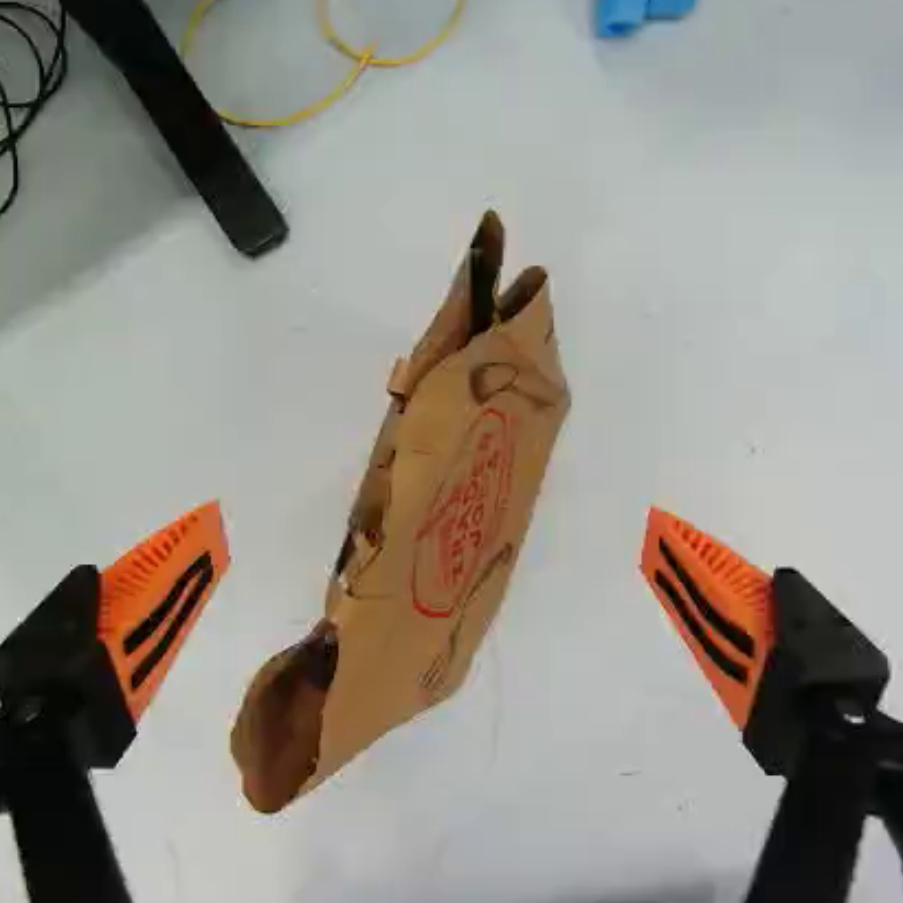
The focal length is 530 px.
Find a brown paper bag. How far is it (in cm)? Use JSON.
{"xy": [440, 519], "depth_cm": 39.2}
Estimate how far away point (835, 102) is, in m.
0.663
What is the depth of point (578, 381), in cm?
63.7
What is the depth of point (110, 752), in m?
0.119
